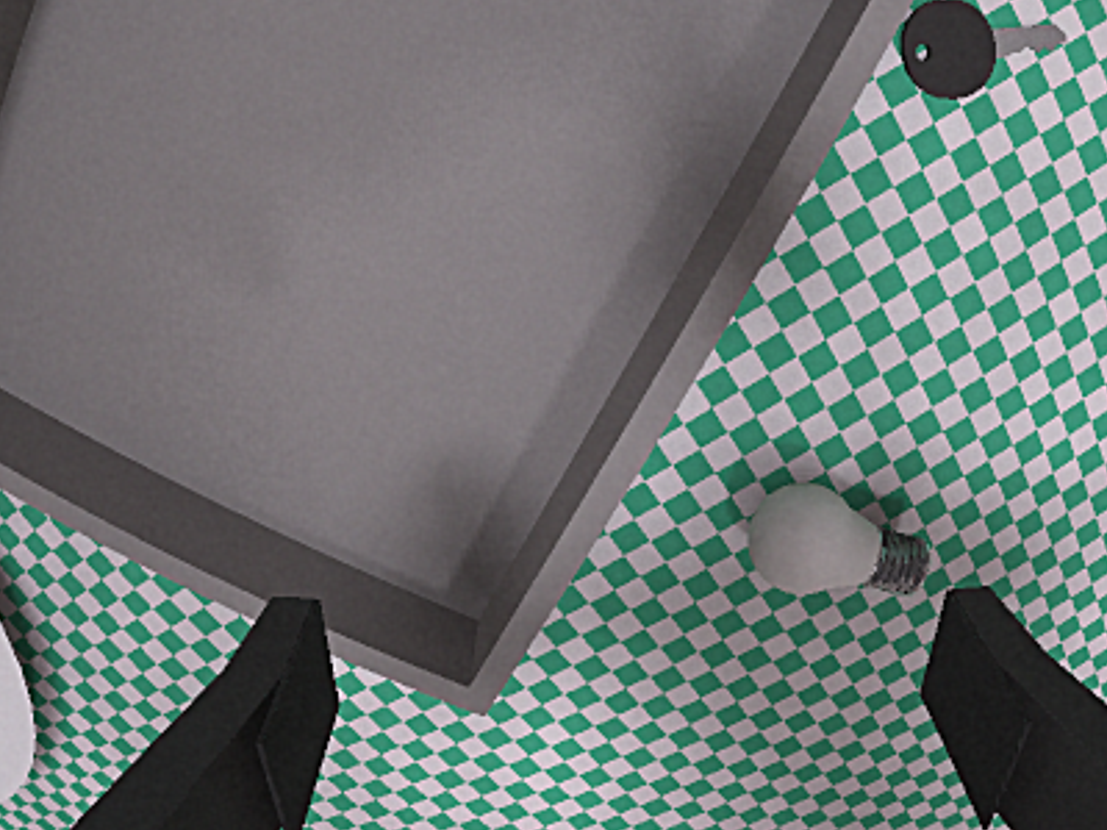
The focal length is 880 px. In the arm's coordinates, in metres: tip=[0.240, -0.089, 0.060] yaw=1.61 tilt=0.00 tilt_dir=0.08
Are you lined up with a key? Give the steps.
Key: at (964, 45)
Going straight down, the gripper lands at: (617, 454)
Gap right in the image ≈ 0.084 m
Gap up in the image ≈ 0.091 m
Image right, in the arm's axes = (cos(yaw), sin(yaw)) = (cos(1.61), sin(1.61)) = (-0.039, 0.999)
Image up, in the arm's axes = (-sin(yaw), cos(yaw)) = (-0.999, -0.039)
Move = gap right * image right + gap up * image up = 0.084 * (-0.039, 0.999) + 0.091 * (-0.999, -0.039) = (-0.094, 0.080) m
New position = tip + move = (0.240, -0.089) + (-0.094, 0.080) = (0.146, -0.009) m
Distance to move = sqrt((-0.094)^2 + 0.080^2) = 0.123 m
Lined up (within 0.02 m)? 0.123 >= 0.02, so no
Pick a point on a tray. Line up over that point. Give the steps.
Tray: at (362, 215)
Going straight down, the gripper lands at: (617, 454)
Gap right in the image ≈ -0.059 m
Gap up in the image ≈ 0.048 m
Image right, in the arm's axes = (cos(yaw), sin(yaw)) = (cos(1.61), sin(1.61)) = (-0.039, 0.999)
Image up, in the arm's axes = (-sin(yaw), cos(yaw)) = (-0.999, -0.039)
Move = gap right * image right + gap up * image up = -0.059 * (-0.039, 0.999) + 0.048 * (-0.999, -0.039) = (-0.046, -0.061) m
New position = tip + move = (0.240, -0.089) + (-0.046, -0.061) = (0.194, -0.150) m
Distance to move = sqrt((-0.046)^2 + (-0.061)^2) = 0.076 m
Lined up already (within 0.02 m)? 0.076 >= 0.02, so no
